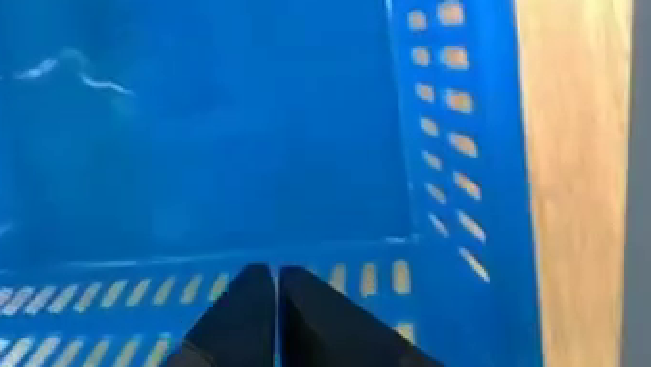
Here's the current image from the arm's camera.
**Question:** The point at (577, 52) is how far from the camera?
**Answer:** It's about 6 inches away.

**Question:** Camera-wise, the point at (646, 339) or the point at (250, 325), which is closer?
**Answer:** The point at (250, 325) is closer to the camera.

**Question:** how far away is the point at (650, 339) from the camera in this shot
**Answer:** The camera is 9 inches from the point at (650, 339).

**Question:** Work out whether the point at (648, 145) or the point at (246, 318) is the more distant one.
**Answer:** The point at (648, 145) is further away.

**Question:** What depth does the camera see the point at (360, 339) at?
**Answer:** Its depth is about 3 inches.

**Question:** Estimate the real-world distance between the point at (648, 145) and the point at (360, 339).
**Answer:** About 6 inches.

